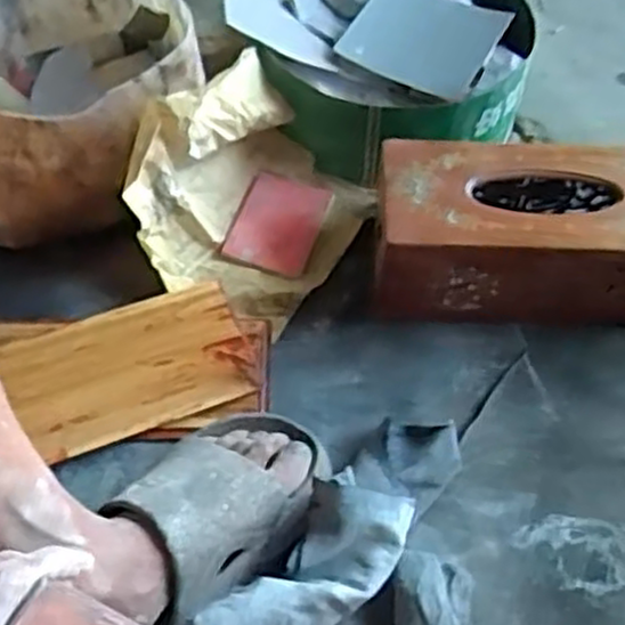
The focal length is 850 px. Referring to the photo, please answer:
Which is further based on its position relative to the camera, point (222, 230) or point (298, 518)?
point (222, 230)

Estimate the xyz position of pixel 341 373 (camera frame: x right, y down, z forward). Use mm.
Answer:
(24, 50, 690)

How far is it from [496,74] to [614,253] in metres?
0.207

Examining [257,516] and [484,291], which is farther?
[484,291]

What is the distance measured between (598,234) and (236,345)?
0.298 m

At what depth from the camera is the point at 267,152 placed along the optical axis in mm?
807

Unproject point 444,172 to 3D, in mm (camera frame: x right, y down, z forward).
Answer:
(107, -114, 689)

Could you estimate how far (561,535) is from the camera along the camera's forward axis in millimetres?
603

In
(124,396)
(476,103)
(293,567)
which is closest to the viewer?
(293,567)

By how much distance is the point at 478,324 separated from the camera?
0.716 meters

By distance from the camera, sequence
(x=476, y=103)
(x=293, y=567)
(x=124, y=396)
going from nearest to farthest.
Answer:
(x=293, y=567), (x=124, y=396), (x=476, y=103)

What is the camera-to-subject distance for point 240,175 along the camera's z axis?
0.790m

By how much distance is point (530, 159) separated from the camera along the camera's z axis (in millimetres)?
698

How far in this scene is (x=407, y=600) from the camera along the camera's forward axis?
558mm

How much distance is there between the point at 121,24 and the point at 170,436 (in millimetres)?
391

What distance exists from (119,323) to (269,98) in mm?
244

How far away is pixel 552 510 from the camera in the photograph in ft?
2.019

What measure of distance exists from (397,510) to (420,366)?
0.154 meters

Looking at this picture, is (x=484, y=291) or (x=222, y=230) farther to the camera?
(x=222, y=230)

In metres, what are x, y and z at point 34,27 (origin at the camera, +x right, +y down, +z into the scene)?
(-0.254, -0.261, 0.794)

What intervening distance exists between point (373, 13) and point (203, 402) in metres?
0.434

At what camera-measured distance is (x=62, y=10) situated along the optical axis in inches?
31.11

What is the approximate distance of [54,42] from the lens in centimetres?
80.1
